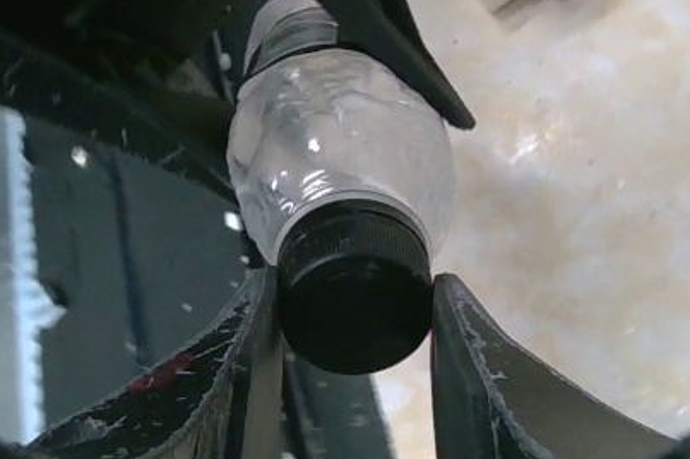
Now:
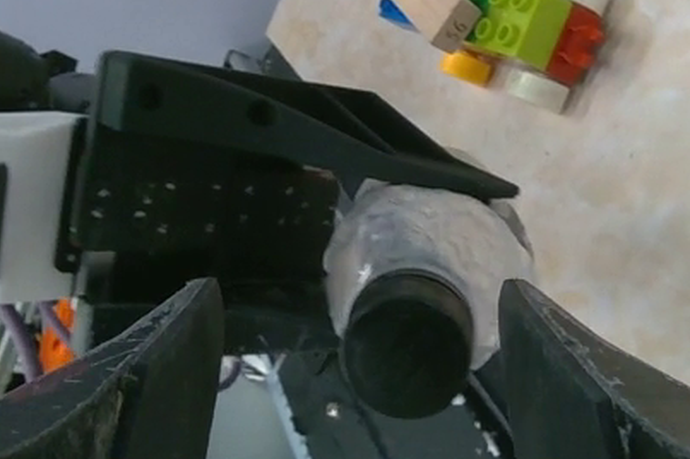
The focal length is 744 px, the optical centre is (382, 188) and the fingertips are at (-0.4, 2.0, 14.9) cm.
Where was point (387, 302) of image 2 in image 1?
[364, 255]
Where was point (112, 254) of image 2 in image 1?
out of view
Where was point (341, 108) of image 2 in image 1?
out of view
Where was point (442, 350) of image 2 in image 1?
[403, 325]
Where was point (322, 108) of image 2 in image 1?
out of view
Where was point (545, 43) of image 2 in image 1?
out of view
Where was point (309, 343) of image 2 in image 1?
[175, 163]
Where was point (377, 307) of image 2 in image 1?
[351, 256]
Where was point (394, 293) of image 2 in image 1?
[374, 246]
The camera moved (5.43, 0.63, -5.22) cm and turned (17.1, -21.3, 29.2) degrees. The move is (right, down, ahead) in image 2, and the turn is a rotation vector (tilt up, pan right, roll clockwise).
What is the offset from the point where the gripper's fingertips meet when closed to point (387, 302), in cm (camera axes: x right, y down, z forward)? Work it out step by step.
Match in image 1: (364, 255)
Lens distortion: small
Without the rotation = (364, 255) rotated by (-17.1, 21.3, -29.2) degrees = (755, 422)
Disparity in x = 755 - 387 = 368 px
Pixels from centre = 755 - 382 = 373 px
Depth = (focal length * move right - pixels from centre * move ahead) / disparity = (744 * 5.43 - 373 * (-5.22)) / 368 = (4039.92 - (-1947.06)) / 368 = 5986.98 / 368 = 16.3 cm
Right of the camera = (x - centre x) * depth / focal length = (387 - 382) * 16.3 / 744 = 0.1 cm
Down from the camera = (y - centre y) * depth / focal length = (302 - 188) * 16.3 / 744 = 2.5 cm
Offset = (right, down, depth) - fingertips = (0.1, 2.5, 16.3) - (-0.4, 2.0, 14.9) = (0.5, 0.5, 1.4) cm
Would closing now pinch that exact spot? maybe
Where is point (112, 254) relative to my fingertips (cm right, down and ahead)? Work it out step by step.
Match in image 1: out of view, so can't triangulate
Depth by eye: about 23.2 cm
Right of the camera = (x - centre x) * depth / focal length = (112 - 382) * 23.2 / 744 = -8.4 cm
Down from the camera = (y - centre y) * depth / focal length = (254 - 188) * 23.2 / 744 = 2.1 cm
Offset = (right, down, depth) - fingertips = (-8.4, 2.1, 23.2) - (-0.4, 2.0, 14.9) = (-8.0, 0.1, 8.3) cm
Would closing now pinch that exact spot? no
